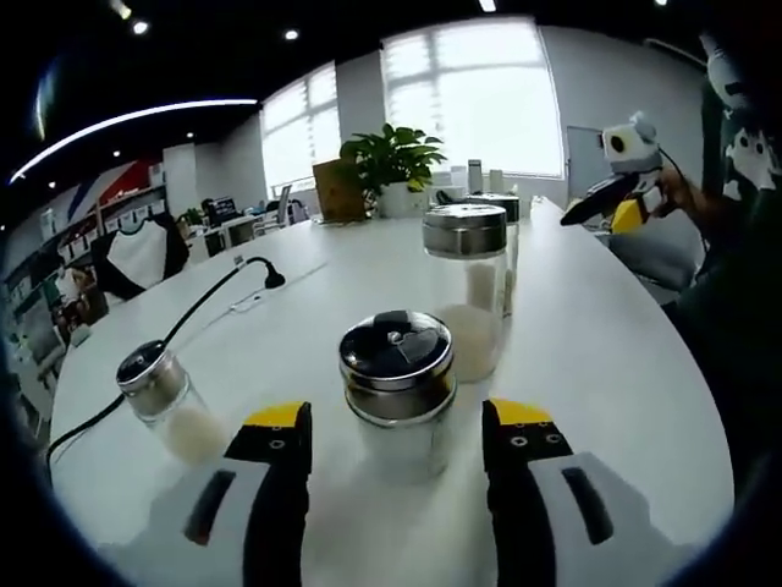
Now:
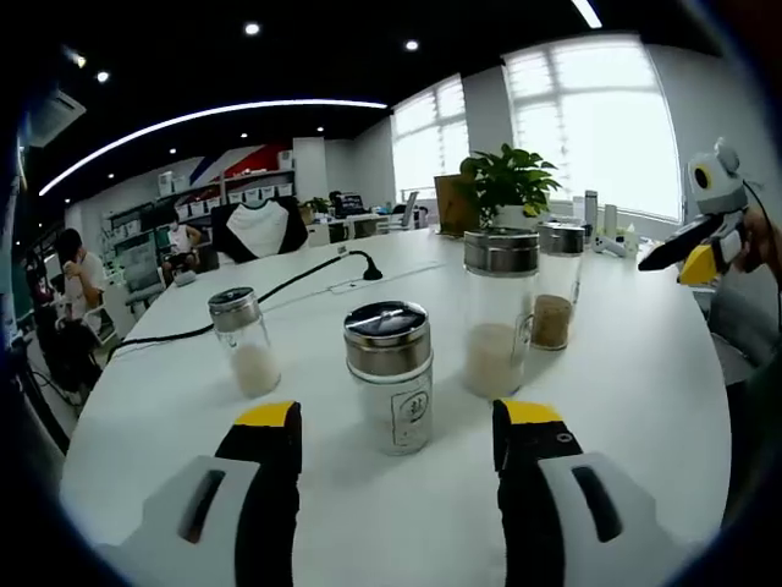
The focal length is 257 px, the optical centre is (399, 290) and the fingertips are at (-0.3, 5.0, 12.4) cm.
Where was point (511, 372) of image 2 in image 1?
[488, 355]
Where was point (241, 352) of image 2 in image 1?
[174, 426]
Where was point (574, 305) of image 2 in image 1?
[514, 271]
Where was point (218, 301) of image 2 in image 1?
[129, 374]
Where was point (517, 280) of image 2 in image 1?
[491, 260]
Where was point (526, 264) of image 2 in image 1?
[498, 242]
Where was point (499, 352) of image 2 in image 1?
[475, 337]
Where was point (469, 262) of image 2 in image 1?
[434, 246]
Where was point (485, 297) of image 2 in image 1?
[455, 281]
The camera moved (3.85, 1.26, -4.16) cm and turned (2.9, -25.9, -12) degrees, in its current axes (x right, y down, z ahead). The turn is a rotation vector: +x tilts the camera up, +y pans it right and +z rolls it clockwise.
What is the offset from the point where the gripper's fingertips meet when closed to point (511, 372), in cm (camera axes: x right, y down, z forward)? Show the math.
Same point in image 1: (488, 355)
Lens distortion: small
Without the rotation = (488, 355) rotated by (-2.9, 25.9, 12) degrees = (633, 430)
Parallax in x = 633 − 511 = 122 px
Pixels from centre = 633 − 399 = 234 px
Depth = (focal length × move right − pixels from centre × move ahead) ÷ parallax = (257 × 3.85 − 234 × (-4.16)) ÷ 122 = (989.45 − (-973.44)) ÷ 122 = 1962.89 ÷ 122 = 16.1 cm
Right of the camera ≈ 7.8 cm
Down from the camera ≈ 5.7 cm
From the fingertips = (right, down, depth) − fingertips = (7.8, 5.7, 16.1) − (-0.3, 5.0, 12.4) = (8.1, 0.7, 3.7) cm
Between the fingers? no
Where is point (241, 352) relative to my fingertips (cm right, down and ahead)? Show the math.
Same point in image 1: (174, 426)
Lens distortion: too large to triangulate
Estimated depth ≈ 17.3 cm
Right of the camera ≈ -12.6 cm
Down from the camera ≈ 5.0 cm
From the fingertips = (right, down, depth) − fingertips = (-12.6, 5.0, 17.3) − (-0.3, 5.0, 12.4) = (-12.3, 0.0, 4.9) cm
Between the fingers? no
